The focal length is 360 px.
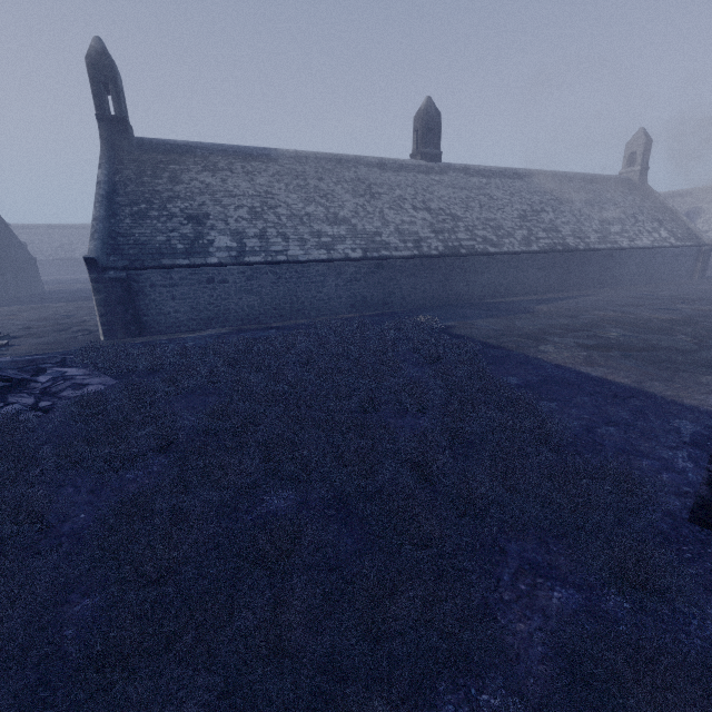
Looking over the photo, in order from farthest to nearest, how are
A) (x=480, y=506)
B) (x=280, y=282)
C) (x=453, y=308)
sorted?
(x=453, y=308) → (x=280, y=282) → (x=480, y=506)

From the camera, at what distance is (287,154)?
2139 cm

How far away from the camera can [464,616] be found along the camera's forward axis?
115 inches

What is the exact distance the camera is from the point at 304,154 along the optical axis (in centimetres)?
2180

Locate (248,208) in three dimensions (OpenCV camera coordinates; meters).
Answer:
(-5.37, -7.38, 17.81)

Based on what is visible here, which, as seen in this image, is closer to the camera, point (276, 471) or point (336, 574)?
point (336, 574)

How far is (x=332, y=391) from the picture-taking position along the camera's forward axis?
322 inches

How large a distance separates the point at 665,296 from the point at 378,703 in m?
27.7

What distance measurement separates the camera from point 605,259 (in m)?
25.7

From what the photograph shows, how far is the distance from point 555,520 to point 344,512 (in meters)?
2.56

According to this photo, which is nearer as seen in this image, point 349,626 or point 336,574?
point 349,626

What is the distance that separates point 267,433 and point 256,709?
3.99 metres

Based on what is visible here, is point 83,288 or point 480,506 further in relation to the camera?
point 83,288

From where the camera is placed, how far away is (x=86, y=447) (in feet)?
19.1

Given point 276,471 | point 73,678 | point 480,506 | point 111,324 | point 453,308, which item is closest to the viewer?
point 73,678

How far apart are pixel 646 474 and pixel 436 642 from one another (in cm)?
391

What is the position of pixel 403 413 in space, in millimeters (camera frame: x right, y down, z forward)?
(954, 1155, 7180)

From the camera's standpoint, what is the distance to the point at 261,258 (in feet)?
53.4

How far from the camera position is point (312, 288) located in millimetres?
17656

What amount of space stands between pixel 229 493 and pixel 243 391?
3.56m

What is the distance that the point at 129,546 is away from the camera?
3.83 meters

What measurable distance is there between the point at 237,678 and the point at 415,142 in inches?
1152

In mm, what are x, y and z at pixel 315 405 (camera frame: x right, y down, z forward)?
(-811, 989, 7113)
